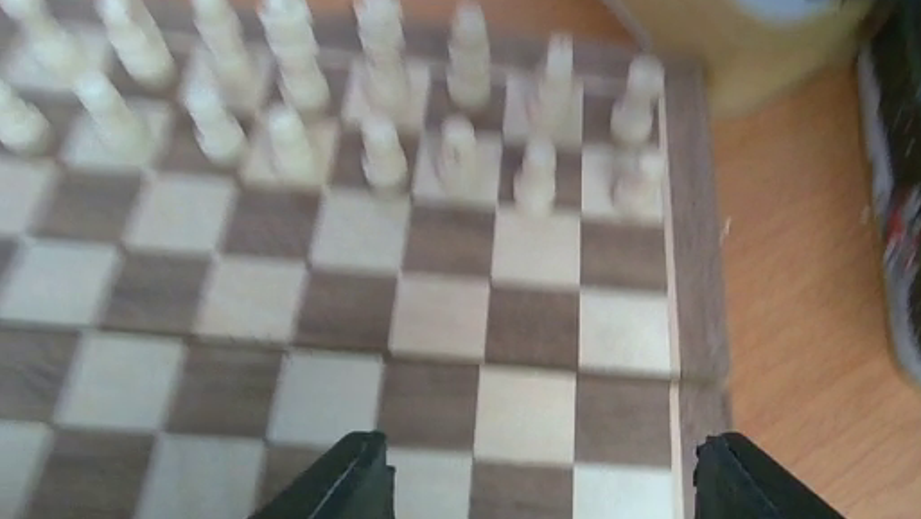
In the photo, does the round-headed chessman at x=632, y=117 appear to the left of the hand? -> No
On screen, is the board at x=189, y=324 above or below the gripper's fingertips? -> Above
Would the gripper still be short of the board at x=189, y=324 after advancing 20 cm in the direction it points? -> No
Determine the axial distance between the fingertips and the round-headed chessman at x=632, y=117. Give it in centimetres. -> Roughly 18.6 cm
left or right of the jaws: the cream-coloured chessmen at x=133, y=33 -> Left
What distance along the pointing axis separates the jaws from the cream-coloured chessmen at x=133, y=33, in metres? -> Roughly 0.177 m
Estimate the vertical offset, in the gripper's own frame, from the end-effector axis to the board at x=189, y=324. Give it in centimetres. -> Down 5.0 cm
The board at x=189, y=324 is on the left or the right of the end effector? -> Left
